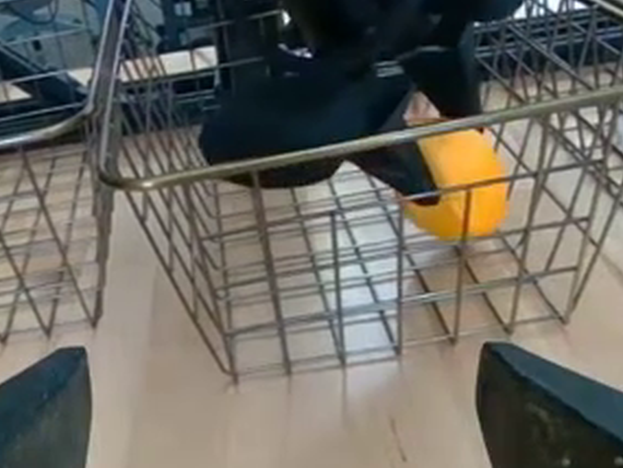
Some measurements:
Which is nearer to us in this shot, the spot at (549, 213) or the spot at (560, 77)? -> The spot at (549, 213) is closest.
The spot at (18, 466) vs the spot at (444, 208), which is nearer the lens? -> Going with the spot at (18, 466).
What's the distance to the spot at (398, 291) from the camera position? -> 35.1 centimetres or so.
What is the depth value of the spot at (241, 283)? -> I'd estimate 38.9 centimetres.
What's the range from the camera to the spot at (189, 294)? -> The camera is 38.8 centimetres from the spot at (189, 294).
